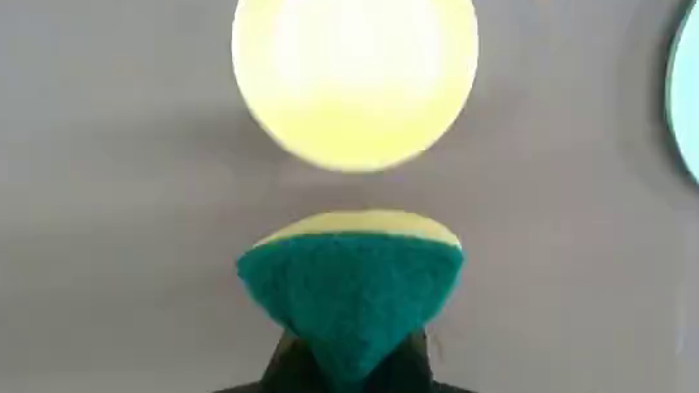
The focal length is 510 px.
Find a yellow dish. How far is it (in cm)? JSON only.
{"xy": [355, 41], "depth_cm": 28.1}
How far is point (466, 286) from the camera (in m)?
0.334
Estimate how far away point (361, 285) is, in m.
0.123
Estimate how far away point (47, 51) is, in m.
0.277
